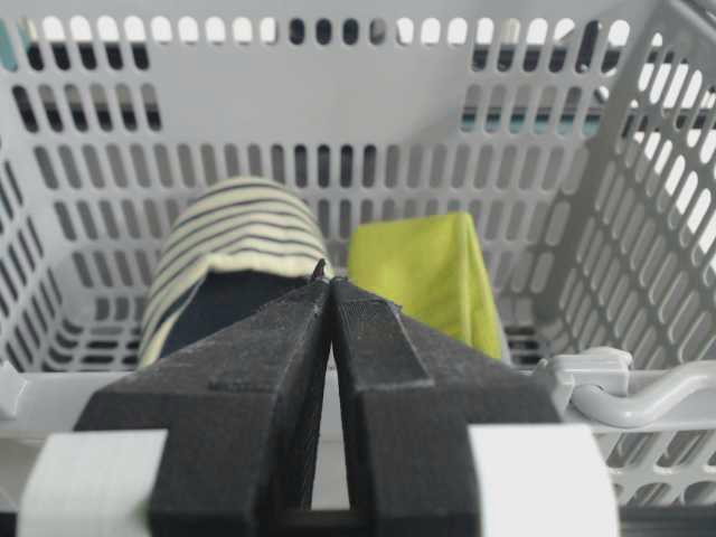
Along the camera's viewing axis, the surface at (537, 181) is 49.6 centimeters out.
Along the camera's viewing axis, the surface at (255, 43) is 42.5 centimeters out.
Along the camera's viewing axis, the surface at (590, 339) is 48.2 centimeters out.
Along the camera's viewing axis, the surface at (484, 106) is 45.8 centimeters out.
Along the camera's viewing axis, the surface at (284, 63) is 43.4 centimeters out.
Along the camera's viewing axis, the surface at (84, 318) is 53.0 centimeters out.
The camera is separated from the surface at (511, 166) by 49.7 centimeters.
